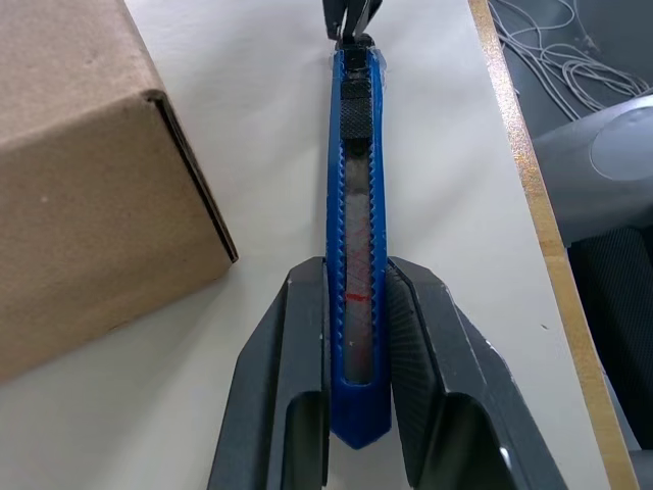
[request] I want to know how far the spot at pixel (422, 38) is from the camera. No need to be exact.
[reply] Maybe 0.16 metres.
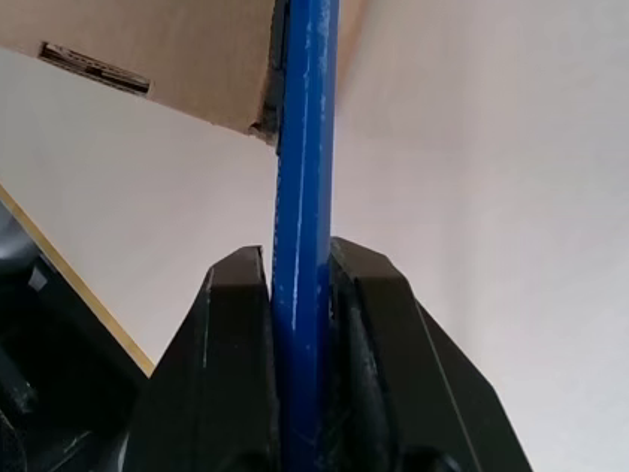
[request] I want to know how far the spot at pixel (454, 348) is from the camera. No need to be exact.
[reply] Maybe 0.07 metres.
